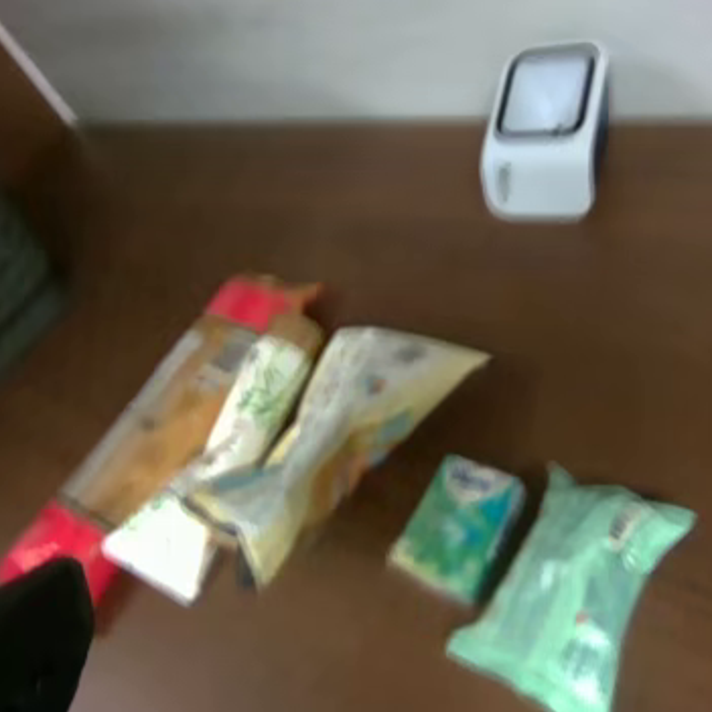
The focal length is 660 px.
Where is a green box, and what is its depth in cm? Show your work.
Position in the image: (461, 526)
Edge pixels: (428, 589), (488, 468)
Span in pixels = √((488 - 428)² + (589 - 468)²) = 135 px
Real span ≈ 7.9 cm
Depth = focal length × real span / span in pixels = 660 × 7.9 / 135 = 38.6 cm
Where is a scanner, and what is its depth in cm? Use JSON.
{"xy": [544, 128], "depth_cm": 52.7}
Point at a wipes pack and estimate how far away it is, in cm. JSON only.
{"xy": [575, 591], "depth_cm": 32.4}
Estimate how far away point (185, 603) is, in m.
0.432
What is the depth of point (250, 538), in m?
0.345
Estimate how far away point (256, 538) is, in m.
0.347
